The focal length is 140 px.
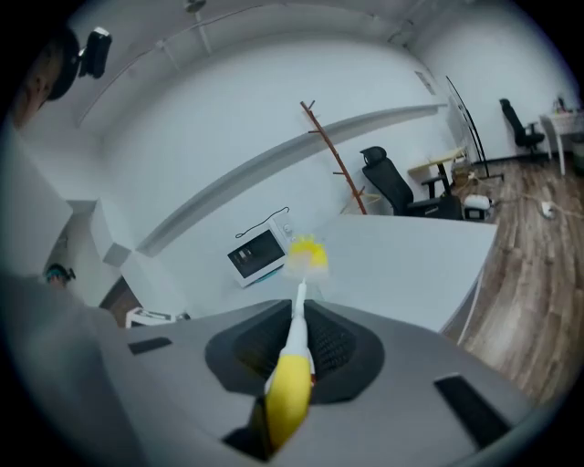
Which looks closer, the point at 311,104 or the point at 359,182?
the point at 311,104

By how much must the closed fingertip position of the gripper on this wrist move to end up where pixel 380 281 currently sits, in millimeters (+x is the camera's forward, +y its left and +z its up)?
(200, -217, -71)

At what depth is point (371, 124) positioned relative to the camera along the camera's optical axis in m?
1.180

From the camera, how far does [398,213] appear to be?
38.00 inches

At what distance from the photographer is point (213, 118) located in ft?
2.734

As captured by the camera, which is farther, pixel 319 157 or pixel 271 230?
pixel 319 157

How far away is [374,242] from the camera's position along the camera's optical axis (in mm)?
473

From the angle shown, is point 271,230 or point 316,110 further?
point 316,110

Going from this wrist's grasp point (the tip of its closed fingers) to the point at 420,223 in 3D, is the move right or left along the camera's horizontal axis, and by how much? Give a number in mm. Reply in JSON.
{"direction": "right", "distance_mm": 446}

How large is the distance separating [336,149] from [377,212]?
28.69 inches

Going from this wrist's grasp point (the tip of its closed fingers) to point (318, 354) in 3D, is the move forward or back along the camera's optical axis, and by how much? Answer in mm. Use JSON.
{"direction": "back", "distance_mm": 30}

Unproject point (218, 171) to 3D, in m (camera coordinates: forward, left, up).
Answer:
(0.904, 0.583, 0.459)

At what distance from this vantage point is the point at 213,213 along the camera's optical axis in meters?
1.054

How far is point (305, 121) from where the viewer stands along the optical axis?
3.114 ft

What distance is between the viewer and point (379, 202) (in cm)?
122.3

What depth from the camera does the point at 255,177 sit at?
1.080m

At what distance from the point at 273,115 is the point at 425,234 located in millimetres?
1252

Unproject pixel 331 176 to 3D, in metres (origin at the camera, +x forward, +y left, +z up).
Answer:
(1.182, -0.318, 0.506)

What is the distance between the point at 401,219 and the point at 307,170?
0.877 metres

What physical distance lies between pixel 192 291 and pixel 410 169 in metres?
2.725

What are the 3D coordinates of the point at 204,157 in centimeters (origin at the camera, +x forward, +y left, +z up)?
(87.2, 70.5, 57.8)

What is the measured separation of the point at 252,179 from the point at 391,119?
5.870ft

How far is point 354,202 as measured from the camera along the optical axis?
113.5cm

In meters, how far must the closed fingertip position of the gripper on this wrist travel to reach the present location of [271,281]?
0.576

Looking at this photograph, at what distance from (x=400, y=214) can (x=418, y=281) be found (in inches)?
37.14
